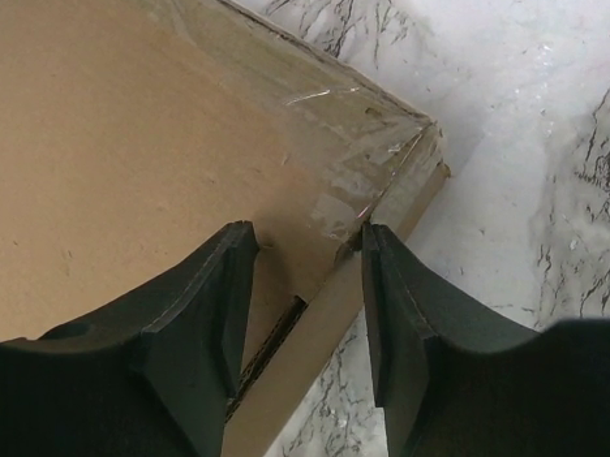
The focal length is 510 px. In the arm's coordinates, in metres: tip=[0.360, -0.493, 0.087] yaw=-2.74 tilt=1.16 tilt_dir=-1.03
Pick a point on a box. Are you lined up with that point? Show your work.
Box: pixel (107, 112)
Going straight down, the gripper lands at: (307, 236)
Offset right in the picture ≈ -0.076 m
Offset up in the picture ≈ 0.047 m
Picture right, in the arm's axes = (cos(yaw), sin(yaw)) = (cos(-2.74), sin(-2.74)) = (-0.920, -0.391)
Picture up, in the arm's axes = (-sin(yaw), cos(yaw)) = (0.391, -0.920)
Move = offset right · picture right + offset up · picture up = -0.076 · (-0.920, -0.391) + 0.047 · (0.391, -0.920) = (0.088, -0.014) m
Goal = tip + move = (0.360, -0.493) + (0.088, -0.014) = (0.448, -0.507) m
Length of the move = √(0.088² + (-0.014)²) = 0.089 m
Lined up (within 0.02 m)? 0.089 ≥ 0.02, so no
